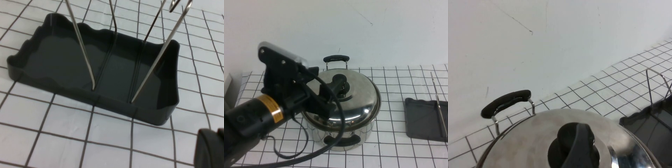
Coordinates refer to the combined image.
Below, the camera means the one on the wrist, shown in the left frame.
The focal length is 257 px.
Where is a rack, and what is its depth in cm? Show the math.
Position in the image: (62, 55)
Edge pixels: (37, 28), (178, 48)
Size in pixels = √((178 − 37)² + (48 − 28)²) = 142 px
Actual size ≈ 21.4 cm
Depth = focal length × actual size / size in pixels = 257 × 21.4 / 142 = 38.7 cm
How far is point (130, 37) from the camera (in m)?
0.403
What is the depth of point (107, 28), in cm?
44.7
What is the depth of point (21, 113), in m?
0.281
